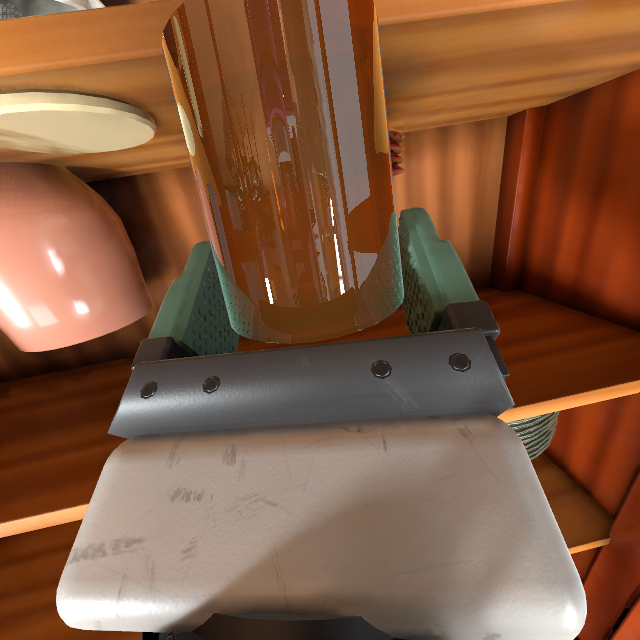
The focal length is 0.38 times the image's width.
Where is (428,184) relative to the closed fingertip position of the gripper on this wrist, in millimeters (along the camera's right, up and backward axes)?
(162, 167, -258)

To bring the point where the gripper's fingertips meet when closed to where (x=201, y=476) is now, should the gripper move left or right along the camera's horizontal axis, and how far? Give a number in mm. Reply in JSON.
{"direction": "left", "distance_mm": 21}

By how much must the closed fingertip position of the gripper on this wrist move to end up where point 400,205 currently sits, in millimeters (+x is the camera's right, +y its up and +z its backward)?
(123, 139, -264)

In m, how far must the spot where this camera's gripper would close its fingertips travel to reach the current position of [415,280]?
0.053

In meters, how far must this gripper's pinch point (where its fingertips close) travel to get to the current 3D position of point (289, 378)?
0.076

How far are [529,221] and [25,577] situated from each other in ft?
3.013

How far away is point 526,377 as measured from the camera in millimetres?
250

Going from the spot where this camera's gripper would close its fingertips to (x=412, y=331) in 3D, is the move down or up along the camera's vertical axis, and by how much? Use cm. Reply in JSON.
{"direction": "down", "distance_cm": 3.5}

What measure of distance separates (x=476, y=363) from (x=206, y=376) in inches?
2.62

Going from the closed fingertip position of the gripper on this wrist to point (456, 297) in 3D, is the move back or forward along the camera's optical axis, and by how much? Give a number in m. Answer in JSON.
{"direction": "back", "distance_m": 0.050}

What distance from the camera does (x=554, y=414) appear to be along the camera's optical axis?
0.887 feet

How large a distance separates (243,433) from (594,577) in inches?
23.84

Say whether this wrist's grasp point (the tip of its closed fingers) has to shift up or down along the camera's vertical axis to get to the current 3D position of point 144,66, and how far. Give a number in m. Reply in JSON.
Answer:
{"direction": "up", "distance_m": 0.082}

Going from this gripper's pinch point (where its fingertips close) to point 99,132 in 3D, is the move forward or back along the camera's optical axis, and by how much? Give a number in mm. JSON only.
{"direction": "forward", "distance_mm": 32}

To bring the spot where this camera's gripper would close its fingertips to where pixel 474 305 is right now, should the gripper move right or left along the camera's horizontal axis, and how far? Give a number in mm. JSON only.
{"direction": "right", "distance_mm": 48}

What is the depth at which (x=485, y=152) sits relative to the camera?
1.243ft

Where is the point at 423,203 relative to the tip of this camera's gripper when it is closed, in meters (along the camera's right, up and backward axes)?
(0.158, 0.144, -0.267)

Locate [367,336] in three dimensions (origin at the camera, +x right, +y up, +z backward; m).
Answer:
(0.066, -0.023, -0.369)

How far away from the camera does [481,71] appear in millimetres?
189

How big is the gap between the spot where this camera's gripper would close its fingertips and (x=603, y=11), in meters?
0.198
